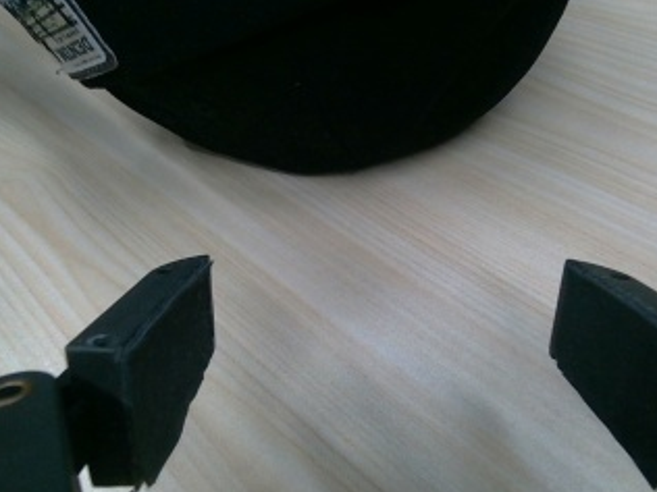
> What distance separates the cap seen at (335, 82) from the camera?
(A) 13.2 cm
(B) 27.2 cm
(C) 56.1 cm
A
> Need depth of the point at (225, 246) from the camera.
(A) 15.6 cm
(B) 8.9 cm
A
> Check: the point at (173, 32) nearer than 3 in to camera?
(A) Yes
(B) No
B
